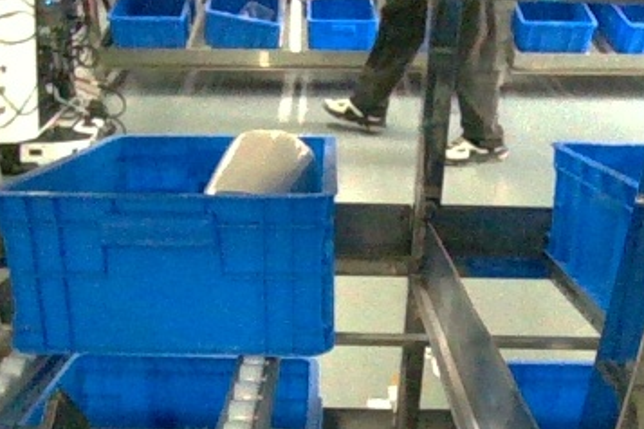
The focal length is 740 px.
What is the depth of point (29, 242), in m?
0.665
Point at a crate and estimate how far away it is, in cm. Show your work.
Position in the image: (130, 264)
Edges: (6, 246), (332, 246)
Size in the image = 332 - 6 = 326 px
True size ≈ 30.0 cm
Depth = focal length · true size / size in the image = 740 · 30.0 / 326 = 68.1 cm
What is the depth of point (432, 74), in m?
0.958
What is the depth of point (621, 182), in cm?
80.7
